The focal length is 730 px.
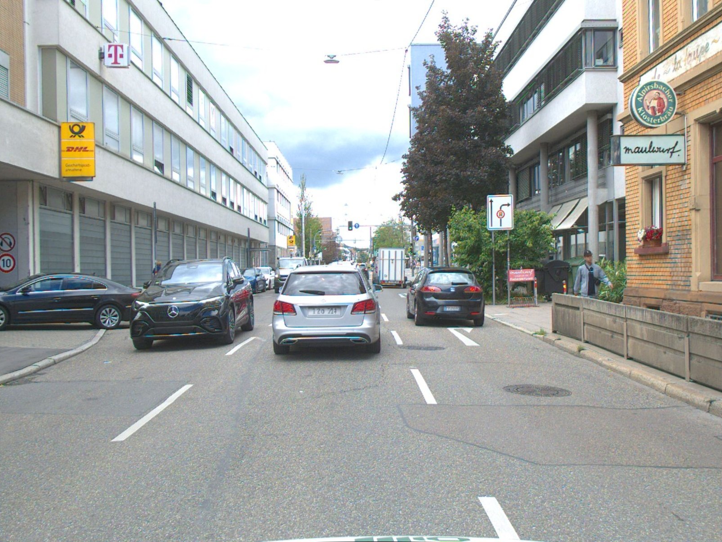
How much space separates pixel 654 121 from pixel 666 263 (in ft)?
8.84

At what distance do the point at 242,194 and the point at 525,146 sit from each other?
1166 inches

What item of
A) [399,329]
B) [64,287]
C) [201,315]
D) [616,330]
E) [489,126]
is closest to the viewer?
[616,330]

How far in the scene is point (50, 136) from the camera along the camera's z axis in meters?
22.1

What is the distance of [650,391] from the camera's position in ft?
29.8

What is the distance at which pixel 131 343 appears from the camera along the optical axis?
15.9 meters

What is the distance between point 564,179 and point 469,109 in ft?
18.4

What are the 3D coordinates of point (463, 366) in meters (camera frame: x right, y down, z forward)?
(1.56, 1.38, 11.11)

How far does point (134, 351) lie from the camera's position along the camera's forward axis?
14467mm

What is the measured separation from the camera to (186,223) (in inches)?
1709

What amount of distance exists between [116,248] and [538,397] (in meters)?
25.8

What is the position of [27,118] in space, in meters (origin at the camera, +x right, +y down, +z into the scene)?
(-9.32, -4.06, 20.54)

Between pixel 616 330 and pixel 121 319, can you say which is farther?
pixel 121 319

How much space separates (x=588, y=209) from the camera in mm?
29068

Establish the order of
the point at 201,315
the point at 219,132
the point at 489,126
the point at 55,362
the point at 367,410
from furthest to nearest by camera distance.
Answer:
1. the point at 219,132
2. the point at 489,126
3. the point at 201,315
4. the point at 55,362
5. the point at 367,410

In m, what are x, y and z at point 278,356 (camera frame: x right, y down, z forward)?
(-1.39, 1.38, 12.33)

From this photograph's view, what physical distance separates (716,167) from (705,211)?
736 mm

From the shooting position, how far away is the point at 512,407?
26.0ft

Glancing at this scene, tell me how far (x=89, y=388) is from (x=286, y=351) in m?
3.31

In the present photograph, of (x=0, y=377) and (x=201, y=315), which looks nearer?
(x=0, y=377)

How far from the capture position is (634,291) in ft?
50.1

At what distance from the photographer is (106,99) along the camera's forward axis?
27.5m

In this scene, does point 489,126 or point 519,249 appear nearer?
point 519,249
